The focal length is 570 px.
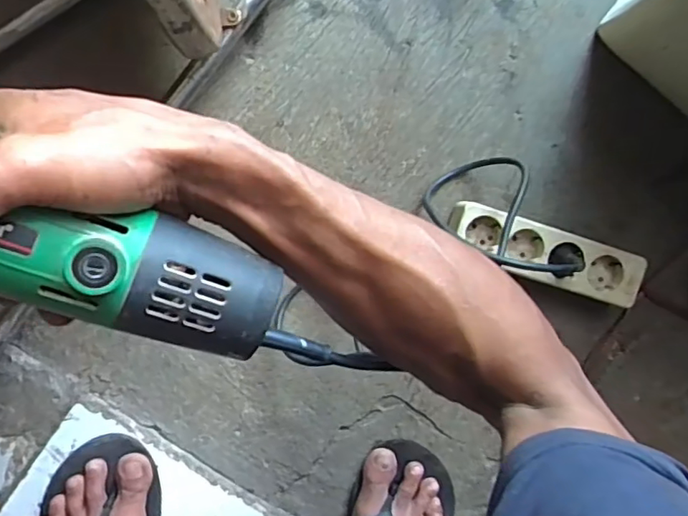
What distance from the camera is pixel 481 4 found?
56.5cm

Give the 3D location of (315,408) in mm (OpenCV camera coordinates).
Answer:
(-30, 160, 604)

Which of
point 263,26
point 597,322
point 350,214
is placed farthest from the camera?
point 597,322

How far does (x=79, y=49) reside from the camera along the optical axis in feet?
1.793

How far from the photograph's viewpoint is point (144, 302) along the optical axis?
25.5 cm

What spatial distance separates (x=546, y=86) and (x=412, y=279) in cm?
37.7

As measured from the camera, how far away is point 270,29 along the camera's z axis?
55.6 centimetres

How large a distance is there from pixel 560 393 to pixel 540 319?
0.136 ft

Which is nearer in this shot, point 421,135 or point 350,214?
point 350,214

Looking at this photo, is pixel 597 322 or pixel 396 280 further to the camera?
pixel 597 322

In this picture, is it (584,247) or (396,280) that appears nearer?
(396,280)

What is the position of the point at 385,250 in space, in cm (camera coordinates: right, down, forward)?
(2.1, -0.4, 28.7)

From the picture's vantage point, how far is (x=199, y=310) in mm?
265

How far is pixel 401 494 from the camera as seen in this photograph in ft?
1.965

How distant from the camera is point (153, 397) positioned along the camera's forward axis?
59.1cm

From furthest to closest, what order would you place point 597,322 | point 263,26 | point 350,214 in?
point 597,322 → point 263,26 → point 350,214

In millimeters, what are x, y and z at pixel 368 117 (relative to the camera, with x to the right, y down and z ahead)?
(24, -141, 570)

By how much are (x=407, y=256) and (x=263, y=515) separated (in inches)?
16.77

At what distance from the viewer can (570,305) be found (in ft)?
1.975

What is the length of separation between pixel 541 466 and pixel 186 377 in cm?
41.7

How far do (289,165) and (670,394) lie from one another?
0.600m

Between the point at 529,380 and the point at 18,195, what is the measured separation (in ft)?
0.837

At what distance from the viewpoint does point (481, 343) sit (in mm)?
297
